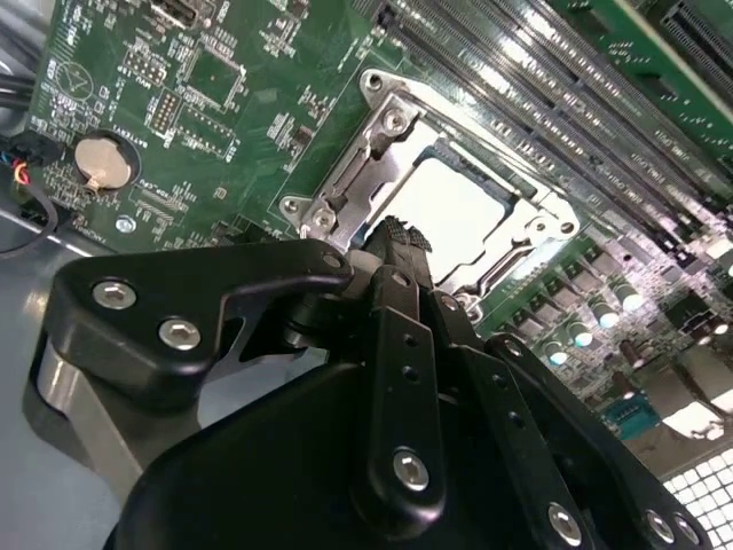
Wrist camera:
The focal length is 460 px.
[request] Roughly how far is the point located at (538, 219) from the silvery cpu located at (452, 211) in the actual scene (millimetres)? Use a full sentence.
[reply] distance from the point located at (538, 219) to the silvery cpu located at (452, 211) is roughly 33 mm
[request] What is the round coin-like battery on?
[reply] The round battery is on the green circuit board.
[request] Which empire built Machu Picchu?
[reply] The Inca Empire
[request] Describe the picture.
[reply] A black robotic hand with several jointed fingers reaches toward a bright square chip in a metal frame on a green circuit board.
